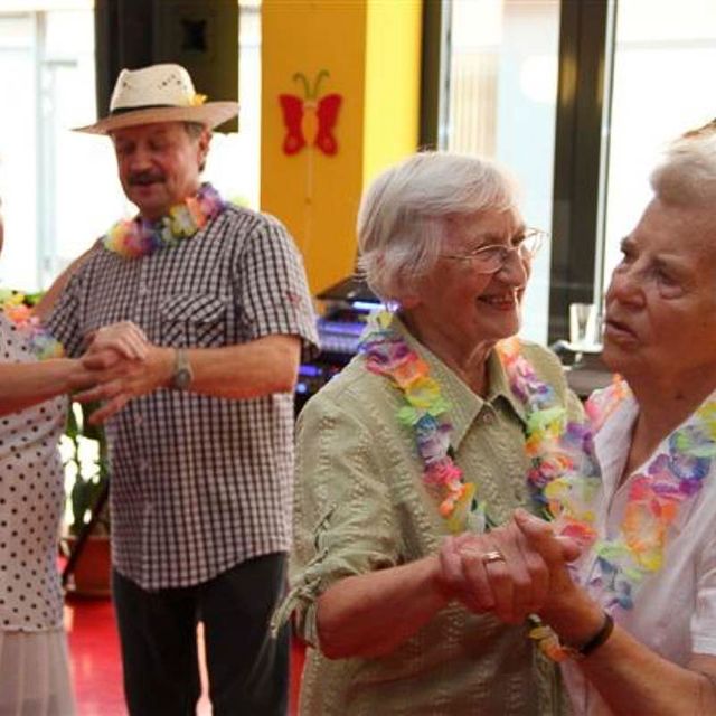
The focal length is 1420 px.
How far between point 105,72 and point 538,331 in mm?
2200

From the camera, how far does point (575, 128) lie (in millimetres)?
5562

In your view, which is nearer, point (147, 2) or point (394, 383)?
point (394, 383)

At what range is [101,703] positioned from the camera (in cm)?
448

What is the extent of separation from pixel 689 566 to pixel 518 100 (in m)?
4.28

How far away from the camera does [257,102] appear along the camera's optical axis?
624cm

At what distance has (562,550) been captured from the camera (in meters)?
1.53

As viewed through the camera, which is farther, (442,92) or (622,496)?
(442,92)

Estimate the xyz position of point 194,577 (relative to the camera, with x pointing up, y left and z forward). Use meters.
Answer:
(-0.48, 0.36, 3.07)

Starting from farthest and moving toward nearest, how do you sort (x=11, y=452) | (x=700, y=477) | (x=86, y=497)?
(x=86, y=497)
(x=11, y=452)
(x=700, y=477)

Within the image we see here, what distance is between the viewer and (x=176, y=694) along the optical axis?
10.5 feet

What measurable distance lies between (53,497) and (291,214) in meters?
2.91

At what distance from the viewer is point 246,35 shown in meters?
6.47

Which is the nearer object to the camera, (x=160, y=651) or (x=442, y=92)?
(x=160, y=651)

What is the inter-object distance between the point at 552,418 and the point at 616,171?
148 inches

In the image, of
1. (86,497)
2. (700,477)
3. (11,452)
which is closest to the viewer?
(700,477)

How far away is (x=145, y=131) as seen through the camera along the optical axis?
3320 millimetres

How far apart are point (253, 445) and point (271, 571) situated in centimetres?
28

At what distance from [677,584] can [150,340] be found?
1.70 metres

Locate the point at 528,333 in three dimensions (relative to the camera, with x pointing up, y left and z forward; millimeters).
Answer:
(99, -699, 5801)

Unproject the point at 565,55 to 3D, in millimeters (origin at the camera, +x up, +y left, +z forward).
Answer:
(1183, -811, 5535)

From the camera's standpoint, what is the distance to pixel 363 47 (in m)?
5.37

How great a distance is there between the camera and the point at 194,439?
3.08 meters
